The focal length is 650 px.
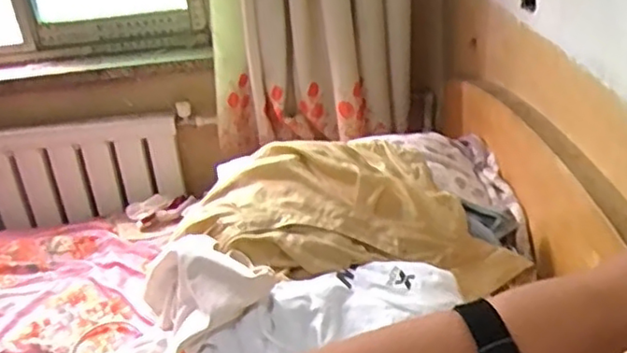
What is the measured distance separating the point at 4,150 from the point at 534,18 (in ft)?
3.815

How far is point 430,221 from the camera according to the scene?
100.4 cm

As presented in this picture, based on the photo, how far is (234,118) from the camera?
1.688m

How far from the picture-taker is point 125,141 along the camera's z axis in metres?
1.582

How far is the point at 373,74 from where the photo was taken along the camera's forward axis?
167.6 centimetres

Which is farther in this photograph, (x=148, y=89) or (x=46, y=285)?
(x=148, y=89)

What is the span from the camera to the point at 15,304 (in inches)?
53.53

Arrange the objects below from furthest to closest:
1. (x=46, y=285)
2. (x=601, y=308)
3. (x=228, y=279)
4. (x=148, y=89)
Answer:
(x=148, y=89) → (x=46, y=285) → (x=228, y=279) → (x=601, y=308)

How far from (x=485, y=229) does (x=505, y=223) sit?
0.038 m

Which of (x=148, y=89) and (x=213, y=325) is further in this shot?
(x=148, y=89)

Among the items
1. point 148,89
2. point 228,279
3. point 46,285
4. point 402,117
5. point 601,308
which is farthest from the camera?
point 402,117

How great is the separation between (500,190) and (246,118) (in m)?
0.730

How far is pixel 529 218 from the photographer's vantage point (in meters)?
1.180

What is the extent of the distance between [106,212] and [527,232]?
108.0 cm

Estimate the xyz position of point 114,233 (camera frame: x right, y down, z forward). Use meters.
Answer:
(-0.480, 0.139, 1.565)

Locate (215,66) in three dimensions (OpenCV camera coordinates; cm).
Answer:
(-25.1, -28.0, 166.1)

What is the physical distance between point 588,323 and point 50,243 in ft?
4.529

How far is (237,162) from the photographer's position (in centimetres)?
118.7

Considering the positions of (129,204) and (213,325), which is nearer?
(213,325)

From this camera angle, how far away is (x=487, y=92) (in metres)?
1.373

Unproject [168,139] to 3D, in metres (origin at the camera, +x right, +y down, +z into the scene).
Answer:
(-0.370, -0.094, 1.659)

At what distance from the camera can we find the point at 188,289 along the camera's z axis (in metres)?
0.959

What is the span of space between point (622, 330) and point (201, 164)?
141.6 centimetres
